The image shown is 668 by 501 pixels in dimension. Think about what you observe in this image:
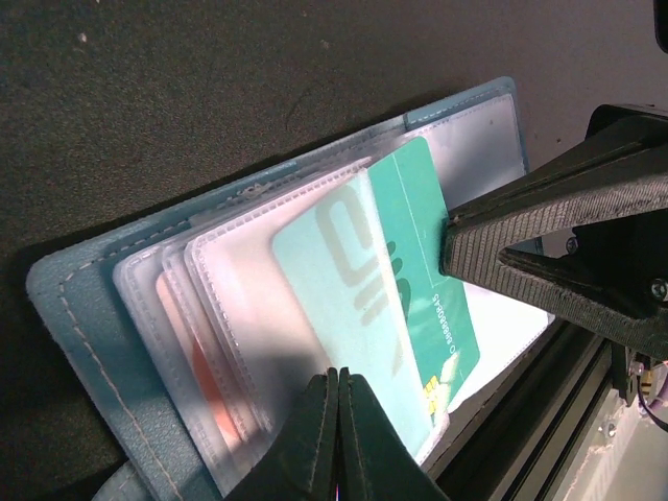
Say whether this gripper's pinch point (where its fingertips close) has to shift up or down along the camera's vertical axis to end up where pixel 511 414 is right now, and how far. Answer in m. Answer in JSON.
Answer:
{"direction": "down", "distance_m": 0.053}

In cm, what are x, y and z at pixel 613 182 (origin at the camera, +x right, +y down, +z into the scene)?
(7.3, -1.9, 10.6)

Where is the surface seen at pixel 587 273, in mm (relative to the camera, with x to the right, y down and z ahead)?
(84, 7, 135)

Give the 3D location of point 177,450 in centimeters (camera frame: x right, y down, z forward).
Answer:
(-3.1, 3.8, 7.9)

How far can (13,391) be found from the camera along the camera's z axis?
67 mm

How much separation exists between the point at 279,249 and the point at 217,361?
25 mm

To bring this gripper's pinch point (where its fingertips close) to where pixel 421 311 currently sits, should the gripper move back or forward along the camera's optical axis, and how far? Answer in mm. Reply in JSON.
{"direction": "forward", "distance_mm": 24}

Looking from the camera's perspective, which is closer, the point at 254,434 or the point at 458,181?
the point at 254,434

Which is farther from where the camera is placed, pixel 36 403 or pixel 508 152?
pixel 508 152

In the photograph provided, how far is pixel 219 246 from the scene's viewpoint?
0.076m

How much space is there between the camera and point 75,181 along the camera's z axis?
71 mm

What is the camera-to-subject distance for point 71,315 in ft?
0.224

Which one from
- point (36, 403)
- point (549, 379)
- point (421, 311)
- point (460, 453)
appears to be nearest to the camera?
point (36, 403)

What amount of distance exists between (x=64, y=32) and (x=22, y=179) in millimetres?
26

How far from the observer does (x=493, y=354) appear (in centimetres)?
14.8

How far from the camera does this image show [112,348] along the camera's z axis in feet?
0.236

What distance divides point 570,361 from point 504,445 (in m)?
0.085

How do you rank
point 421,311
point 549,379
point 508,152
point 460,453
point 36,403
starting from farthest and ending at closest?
point 549,379
point 460,453
point 508,152
point 421,311
point 36,403

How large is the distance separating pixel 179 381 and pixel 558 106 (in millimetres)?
225

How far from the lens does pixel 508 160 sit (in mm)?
143

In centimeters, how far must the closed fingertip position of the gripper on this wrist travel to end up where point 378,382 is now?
1.7

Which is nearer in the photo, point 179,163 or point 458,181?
point 179,163

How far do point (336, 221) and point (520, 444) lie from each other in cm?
17.8

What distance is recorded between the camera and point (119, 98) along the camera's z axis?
75 millimetres

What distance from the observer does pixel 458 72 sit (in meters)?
0.149

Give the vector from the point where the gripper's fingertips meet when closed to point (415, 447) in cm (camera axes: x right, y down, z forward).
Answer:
(2.4, 2.5, 2.6)
